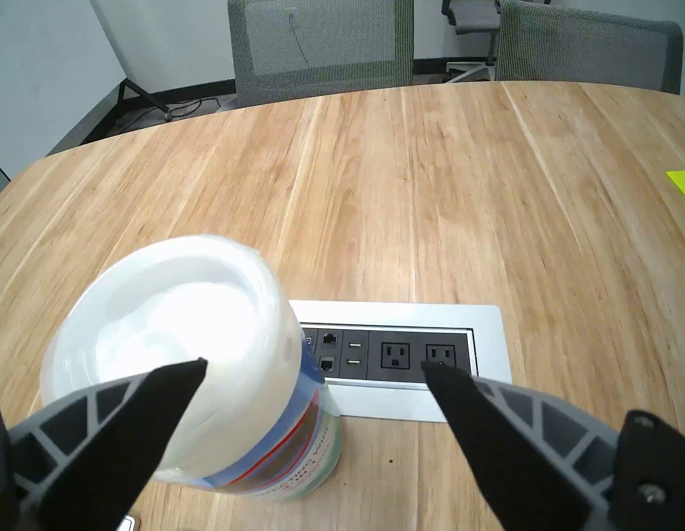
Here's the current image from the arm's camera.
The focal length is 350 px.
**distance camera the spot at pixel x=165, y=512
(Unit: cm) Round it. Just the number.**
26

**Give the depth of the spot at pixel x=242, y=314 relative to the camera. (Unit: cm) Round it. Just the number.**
13

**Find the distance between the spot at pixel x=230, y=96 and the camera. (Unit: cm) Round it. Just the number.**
243

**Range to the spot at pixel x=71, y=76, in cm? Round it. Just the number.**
177

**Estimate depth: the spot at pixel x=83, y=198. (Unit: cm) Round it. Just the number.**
58

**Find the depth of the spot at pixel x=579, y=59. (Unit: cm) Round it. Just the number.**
64

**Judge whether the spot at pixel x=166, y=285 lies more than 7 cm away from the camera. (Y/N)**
Y.

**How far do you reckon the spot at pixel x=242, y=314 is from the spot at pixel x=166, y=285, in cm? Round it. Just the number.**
4

